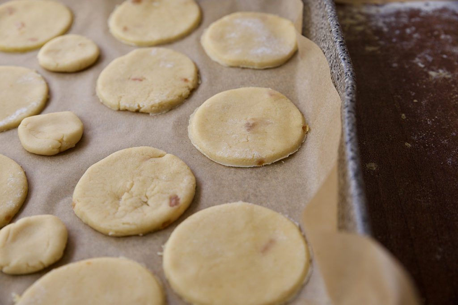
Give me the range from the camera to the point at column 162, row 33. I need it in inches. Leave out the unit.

17.5

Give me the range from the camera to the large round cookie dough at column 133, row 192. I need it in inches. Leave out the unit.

13.4

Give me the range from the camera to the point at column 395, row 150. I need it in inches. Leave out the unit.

14.6

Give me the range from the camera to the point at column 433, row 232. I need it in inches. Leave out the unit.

13.0

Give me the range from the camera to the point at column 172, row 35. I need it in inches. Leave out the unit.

17.4

